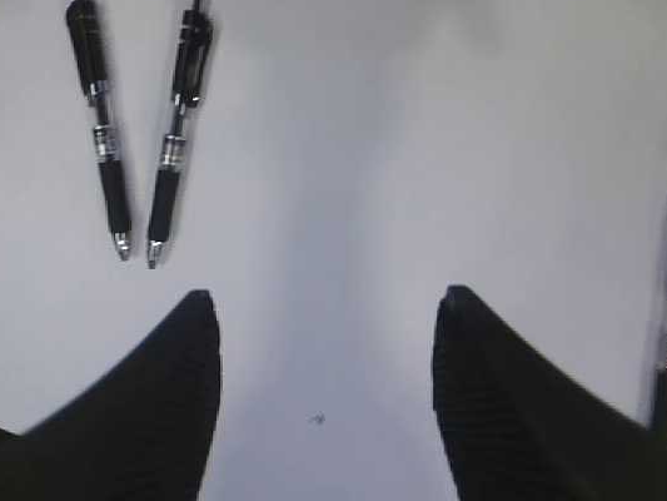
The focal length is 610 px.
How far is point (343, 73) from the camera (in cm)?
32.0
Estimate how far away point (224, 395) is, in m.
0.34
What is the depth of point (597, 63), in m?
0.31
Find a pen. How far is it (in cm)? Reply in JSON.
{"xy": [195, 30], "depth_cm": 31.6}
